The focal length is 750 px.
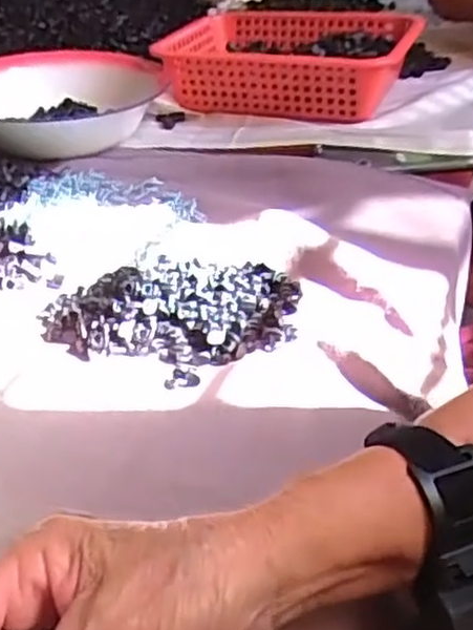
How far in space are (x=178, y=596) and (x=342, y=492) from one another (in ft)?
0.279

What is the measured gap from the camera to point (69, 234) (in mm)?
655

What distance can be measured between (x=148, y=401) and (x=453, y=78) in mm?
751

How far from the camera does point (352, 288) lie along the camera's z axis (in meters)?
0.576

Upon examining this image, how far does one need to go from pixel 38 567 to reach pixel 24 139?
2.041 ft

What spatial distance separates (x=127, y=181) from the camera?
0.784 metres

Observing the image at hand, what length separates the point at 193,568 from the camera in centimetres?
25.8

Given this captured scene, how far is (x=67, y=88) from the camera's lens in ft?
3.200

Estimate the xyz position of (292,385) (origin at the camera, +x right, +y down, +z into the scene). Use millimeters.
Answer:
(36, 46, 486)

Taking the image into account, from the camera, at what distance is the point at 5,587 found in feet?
0.832

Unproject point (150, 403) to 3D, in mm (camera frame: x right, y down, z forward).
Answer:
(-56, 57, 484)

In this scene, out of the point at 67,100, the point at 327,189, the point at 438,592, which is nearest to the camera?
the point at 438,592

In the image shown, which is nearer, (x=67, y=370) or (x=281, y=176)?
(x=67, y=370)

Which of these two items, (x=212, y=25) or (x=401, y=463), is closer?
(x=401, y=463)

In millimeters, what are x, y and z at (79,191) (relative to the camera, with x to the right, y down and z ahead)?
(-157, -123, 742)

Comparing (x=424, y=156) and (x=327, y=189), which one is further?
(x=424, y=156)

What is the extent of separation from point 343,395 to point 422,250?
0.209m

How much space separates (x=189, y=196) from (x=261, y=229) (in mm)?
126

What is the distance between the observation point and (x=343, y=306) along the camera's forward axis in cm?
55.7

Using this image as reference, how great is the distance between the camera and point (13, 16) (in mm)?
1239

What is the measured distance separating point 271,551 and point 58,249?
0.428 metres

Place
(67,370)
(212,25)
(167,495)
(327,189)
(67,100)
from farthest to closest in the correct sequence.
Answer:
(212,25) > (67,100) > (327,189) > (67,370) > (167,495)

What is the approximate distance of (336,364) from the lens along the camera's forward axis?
0.502 m
